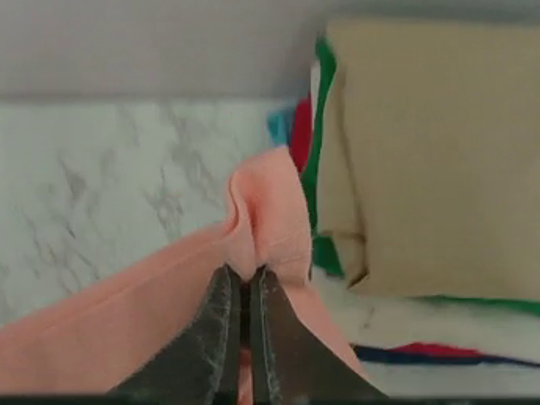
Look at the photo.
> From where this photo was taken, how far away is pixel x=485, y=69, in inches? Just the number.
16.9
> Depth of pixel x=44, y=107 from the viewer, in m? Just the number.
0.544
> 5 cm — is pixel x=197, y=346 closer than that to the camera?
nope
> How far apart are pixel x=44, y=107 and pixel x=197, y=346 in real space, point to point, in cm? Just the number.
49.8
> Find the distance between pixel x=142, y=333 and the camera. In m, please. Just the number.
0.160
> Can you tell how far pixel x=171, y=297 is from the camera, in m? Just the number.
0.155
